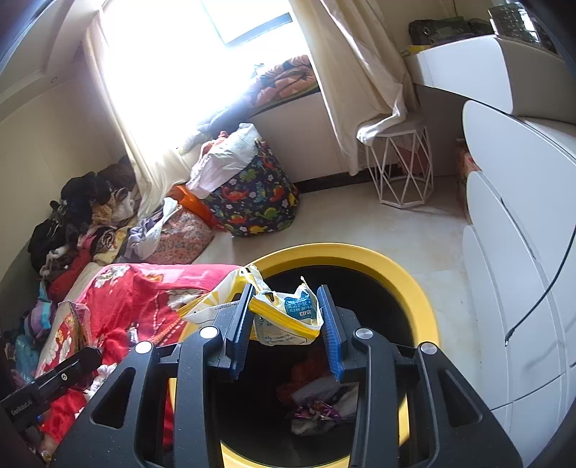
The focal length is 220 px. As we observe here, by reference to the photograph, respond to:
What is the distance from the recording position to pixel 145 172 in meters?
1.491

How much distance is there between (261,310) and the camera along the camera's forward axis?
0.101 m

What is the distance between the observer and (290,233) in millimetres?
1278

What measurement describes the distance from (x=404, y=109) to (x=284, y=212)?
34.20 inches

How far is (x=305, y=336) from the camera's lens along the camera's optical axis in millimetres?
103

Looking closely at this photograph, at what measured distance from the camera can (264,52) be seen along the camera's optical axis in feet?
3.794

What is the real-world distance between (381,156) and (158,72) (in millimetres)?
2269

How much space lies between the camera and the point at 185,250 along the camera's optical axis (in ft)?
4.664

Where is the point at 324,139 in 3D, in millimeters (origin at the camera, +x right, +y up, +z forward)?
(230, 589, 1244)

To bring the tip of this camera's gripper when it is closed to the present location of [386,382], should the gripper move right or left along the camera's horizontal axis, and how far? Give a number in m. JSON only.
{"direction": "right", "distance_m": 0.030}

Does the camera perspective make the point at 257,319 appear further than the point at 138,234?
No

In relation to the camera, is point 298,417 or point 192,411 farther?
point 298,417

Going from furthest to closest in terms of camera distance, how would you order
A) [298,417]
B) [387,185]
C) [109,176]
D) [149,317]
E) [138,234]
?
[109,176]
[138,234]
[387,185]
[149,317]
[298,417]

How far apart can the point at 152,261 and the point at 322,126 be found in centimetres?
140.3

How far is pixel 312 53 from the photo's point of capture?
785 mm

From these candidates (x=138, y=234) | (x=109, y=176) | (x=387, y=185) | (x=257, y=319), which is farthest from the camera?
(x=109, y=176)

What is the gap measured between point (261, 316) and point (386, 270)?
150 millimetres

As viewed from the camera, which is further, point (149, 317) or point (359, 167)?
point (359, 167)

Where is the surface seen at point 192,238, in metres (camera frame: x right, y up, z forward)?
(-0.661, -0.019, 1.466)

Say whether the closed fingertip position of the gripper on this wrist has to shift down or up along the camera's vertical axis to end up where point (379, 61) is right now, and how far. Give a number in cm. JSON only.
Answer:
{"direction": "up", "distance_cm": 78.9}

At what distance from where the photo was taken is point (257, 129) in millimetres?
1309

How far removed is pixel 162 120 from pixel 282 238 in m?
1.471

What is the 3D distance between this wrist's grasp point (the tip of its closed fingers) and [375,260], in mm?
129

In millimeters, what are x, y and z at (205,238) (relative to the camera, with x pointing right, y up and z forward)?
(-604, -17, 1565)

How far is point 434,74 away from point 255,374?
926 mm

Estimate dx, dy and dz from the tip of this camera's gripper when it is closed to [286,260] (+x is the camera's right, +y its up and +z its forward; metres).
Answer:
(-0.001, 0.005, 0.151)

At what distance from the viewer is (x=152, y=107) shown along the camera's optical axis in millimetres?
1434
